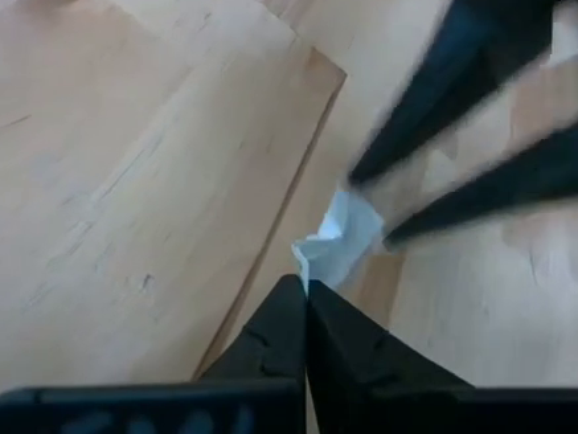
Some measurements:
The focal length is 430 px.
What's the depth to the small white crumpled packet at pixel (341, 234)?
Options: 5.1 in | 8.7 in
5.1 in
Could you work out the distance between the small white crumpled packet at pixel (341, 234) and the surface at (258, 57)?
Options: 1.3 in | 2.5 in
2.5 in
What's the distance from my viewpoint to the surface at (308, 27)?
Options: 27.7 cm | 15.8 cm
15.8 cm
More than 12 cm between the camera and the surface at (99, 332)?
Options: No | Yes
No
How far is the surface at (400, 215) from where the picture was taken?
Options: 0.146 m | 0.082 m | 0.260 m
0.146 m
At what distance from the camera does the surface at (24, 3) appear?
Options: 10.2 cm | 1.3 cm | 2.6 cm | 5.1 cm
10.2 cm
